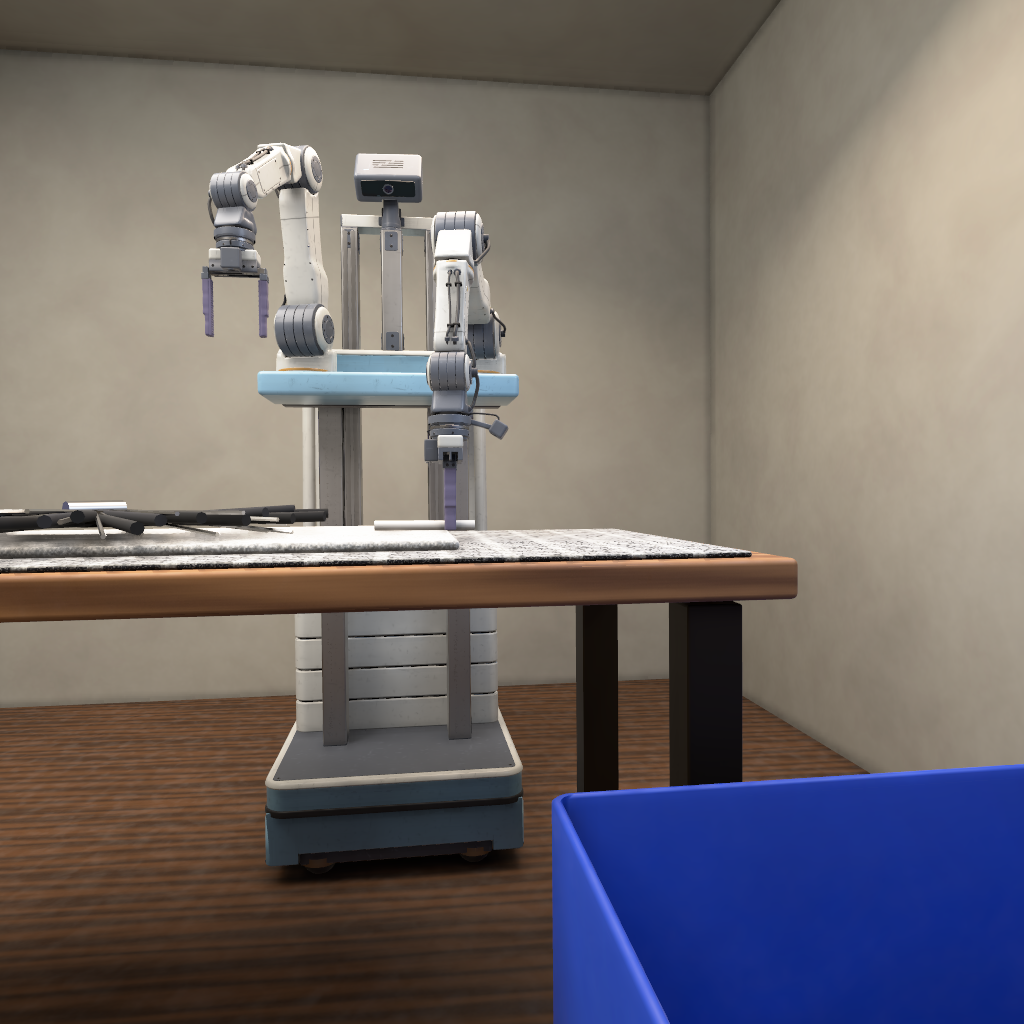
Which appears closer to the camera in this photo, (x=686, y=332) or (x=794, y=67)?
(x=794, y=67)

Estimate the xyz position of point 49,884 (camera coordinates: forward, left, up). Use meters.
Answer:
(1.577, 0.983, -0.791)

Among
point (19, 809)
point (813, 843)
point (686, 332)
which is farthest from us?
point (686, 332)

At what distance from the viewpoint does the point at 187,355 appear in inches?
117.04

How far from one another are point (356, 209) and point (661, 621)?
2.168m

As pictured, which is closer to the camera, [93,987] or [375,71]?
[93,987]

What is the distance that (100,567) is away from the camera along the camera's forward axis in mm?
803

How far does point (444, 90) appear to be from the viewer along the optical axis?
3.085 m

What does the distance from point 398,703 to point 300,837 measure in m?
0.420

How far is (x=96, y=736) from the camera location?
255.2 centimetres

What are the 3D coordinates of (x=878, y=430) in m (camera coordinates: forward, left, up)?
(2.099, -1.036, 0.230)

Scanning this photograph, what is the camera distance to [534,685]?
317.7 centimetres

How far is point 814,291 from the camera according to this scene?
2421 millimetres

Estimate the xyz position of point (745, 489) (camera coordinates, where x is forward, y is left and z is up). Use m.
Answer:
(2.938, -0.925, 0.089)

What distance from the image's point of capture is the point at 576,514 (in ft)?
10.504

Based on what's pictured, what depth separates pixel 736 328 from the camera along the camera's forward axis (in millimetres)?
3001

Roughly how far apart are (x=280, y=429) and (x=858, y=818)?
2.658 meters

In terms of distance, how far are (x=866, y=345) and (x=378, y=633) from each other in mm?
1600

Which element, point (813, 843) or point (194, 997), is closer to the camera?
point (813, 843)

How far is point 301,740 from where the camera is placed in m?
1.819

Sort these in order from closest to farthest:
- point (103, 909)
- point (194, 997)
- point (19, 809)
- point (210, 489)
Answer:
point (194, 997)
point (103, 909)
point (19, 809)
point (210, 489)

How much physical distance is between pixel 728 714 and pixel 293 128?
3.001 meters

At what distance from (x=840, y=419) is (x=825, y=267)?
49.7cm
